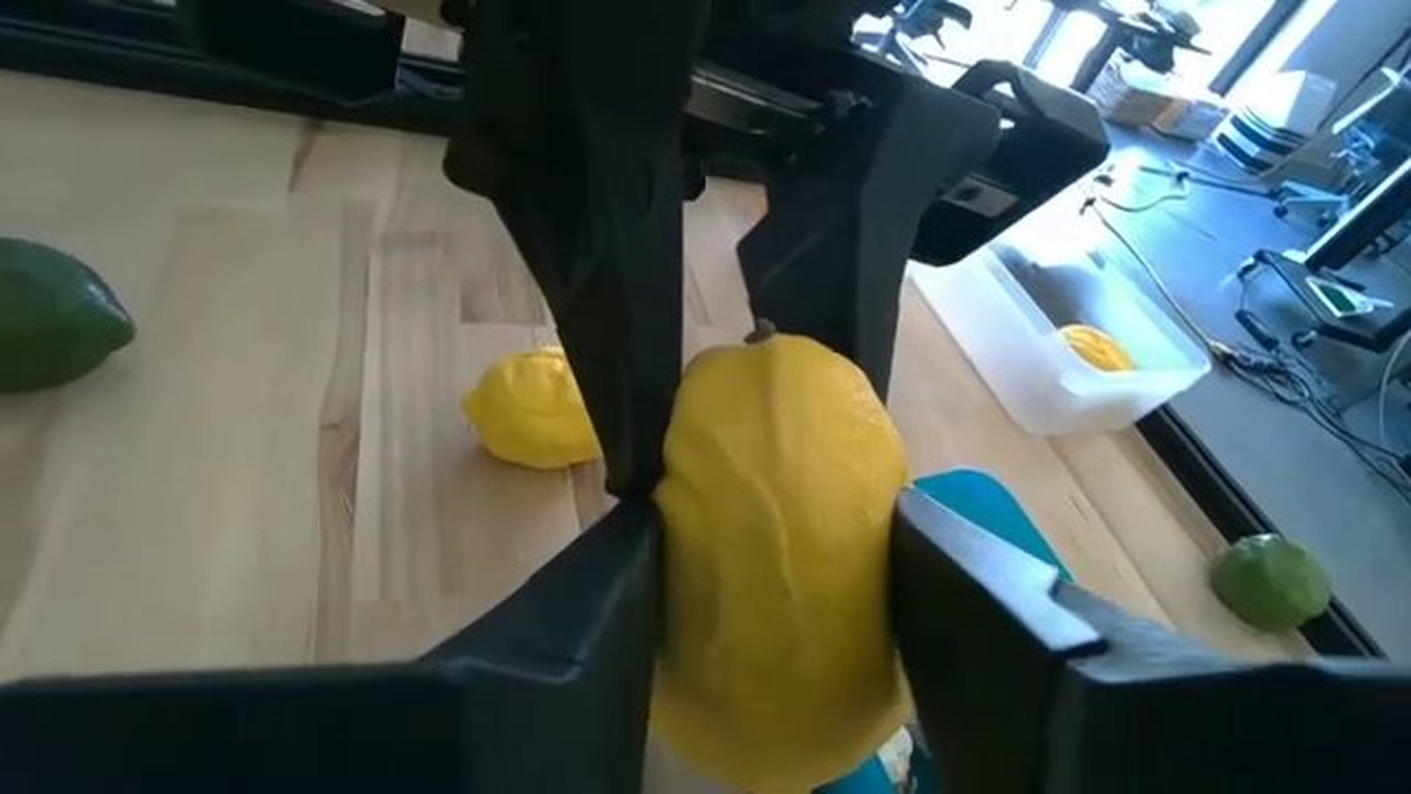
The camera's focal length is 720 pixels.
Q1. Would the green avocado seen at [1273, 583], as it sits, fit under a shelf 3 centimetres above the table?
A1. No.

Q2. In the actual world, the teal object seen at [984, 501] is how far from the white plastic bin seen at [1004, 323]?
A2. Looks like 18.8 centimetres.

